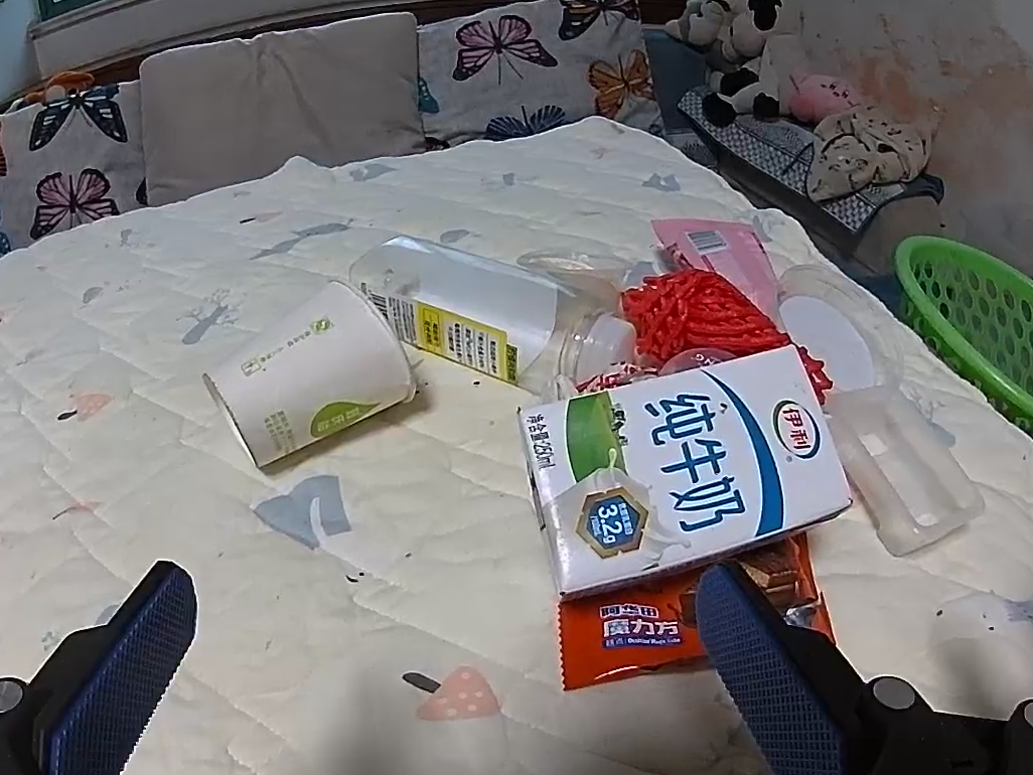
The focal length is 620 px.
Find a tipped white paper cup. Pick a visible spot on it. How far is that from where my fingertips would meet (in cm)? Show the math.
Where the fingertips would meet: at (438, 554), depth ~ 13.1 cm
Tipped white paper cup: at (317, 388), depth ~ 27.6 cm
Forward = object depth - fingertip depth = 27.6 - 13.1 = 14.5 cm
Right of the fingertips ~ -5.4 cm
Down from the fingertips ~ -3.7 cm
Total distance = sqrt(forward**2 + right**2 + down**2) = sqrt(14.5**2 + (-5.4)**2 + (-3.7)**2) = 15.9 cm
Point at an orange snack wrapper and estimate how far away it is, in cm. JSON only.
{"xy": [629, 639], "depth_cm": 19.7}
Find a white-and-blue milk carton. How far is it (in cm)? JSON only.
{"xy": [685, 473], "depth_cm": 18.9}
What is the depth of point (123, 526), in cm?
27.3
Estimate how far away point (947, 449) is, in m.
0.253
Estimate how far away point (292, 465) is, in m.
0.294
